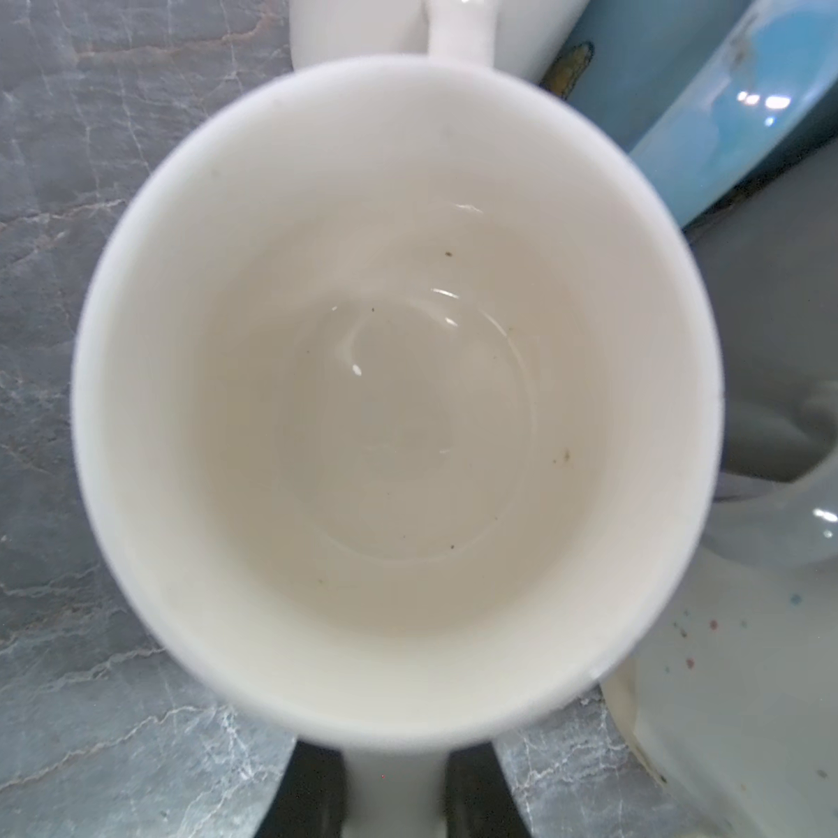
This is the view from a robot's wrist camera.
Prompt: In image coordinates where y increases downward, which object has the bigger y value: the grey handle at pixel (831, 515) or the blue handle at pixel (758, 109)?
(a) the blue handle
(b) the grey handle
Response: b

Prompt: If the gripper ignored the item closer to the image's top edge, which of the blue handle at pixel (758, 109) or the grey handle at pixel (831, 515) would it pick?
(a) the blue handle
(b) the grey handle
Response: b

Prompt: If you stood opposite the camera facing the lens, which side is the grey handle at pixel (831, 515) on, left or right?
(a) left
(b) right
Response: a

